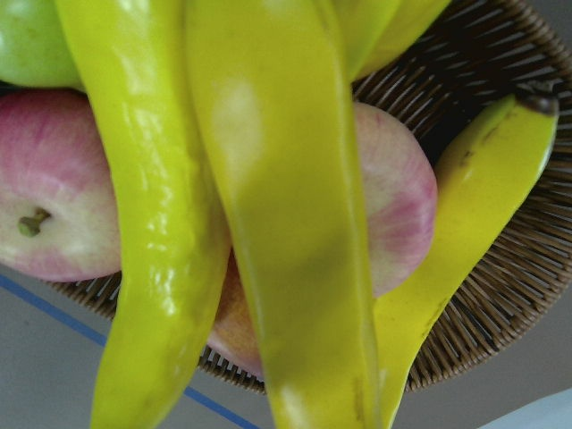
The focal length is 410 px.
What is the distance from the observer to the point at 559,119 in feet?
0.528

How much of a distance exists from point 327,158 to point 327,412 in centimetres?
8.5

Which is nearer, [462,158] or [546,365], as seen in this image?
[462,158]

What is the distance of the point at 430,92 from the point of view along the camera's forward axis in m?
0.188

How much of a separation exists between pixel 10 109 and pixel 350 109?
0.405ft

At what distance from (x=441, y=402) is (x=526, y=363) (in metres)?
0.068

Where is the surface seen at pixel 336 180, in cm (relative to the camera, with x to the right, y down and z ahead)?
(1.2, -0.8, 10.0)

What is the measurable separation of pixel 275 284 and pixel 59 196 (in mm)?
87

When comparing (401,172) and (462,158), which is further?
(462,158)

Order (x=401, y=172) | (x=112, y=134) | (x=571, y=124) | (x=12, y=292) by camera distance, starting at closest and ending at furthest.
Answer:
(x=112, y=134) < (x=401, y=172) < (x=571, y=124) < (x=12, y=292)

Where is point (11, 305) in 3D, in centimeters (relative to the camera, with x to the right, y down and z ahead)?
(-19.1, 6.4, 28.6)

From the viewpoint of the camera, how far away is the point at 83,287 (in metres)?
0.218

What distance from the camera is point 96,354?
307mm

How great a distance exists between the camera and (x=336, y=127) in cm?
9.4

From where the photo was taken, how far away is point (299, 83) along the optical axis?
8.9 cm

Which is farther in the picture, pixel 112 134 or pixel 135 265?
pixel 135 265

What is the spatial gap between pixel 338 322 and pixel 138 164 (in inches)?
2.90

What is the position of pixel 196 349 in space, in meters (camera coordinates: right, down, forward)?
(-0.035, 0.053, 0.161)

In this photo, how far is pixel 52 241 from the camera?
15.8 centimetres

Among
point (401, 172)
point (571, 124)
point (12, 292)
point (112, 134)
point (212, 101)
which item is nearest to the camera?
point (212, 101)

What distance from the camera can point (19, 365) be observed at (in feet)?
1.048

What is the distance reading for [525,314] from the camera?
20.7cm

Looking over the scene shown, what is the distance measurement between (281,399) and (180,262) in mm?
56
